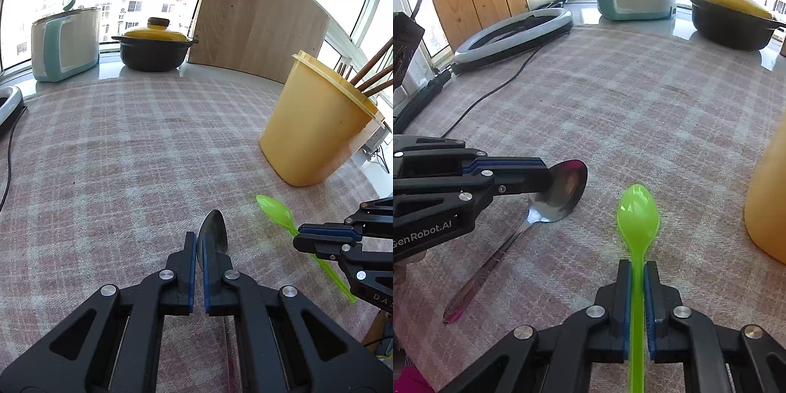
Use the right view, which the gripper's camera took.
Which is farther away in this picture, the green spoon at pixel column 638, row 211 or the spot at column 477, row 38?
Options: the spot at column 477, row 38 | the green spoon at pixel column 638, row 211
the spot at column 477, row 38
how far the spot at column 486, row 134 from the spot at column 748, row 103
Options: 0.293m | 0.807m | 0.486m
0.293m
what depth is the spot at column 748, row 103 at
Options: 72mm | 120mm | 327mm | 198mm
198mm
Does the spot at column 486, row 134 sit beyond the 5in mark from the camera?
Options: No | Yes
Yes
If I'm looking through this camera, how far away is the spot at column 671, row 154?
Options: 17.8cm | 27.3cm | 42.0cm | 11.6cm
17.8cm
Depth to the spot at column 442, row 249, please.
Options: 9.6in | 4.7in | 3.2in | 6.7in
6.7in
